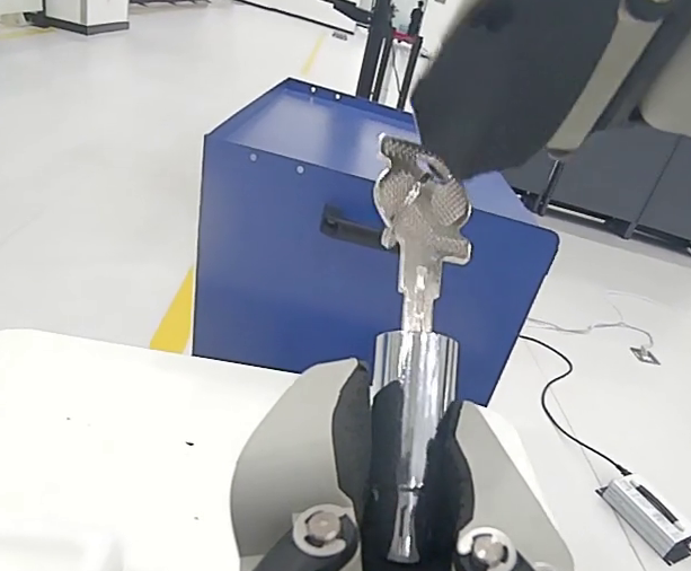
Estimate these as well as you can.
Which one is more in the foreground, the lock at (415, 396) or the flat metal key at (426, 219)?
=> The lock.
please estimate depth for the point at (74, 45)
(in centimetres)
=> 540.1 cm.
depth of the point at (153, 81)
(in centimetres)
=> 481.5 cm.
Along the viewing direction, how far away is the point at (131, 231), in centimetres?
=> 231.3 cm.
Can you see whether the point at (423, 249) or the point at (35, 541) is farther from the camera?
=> The point at (35, 541).
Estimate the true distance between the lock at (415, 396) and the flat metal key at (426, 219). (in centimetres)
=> 4.9 cm.
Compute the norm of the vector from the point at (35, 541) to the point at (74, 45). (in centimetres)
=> 592.7 cm.
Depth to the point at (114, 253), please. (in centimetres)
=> 211.6 cm.
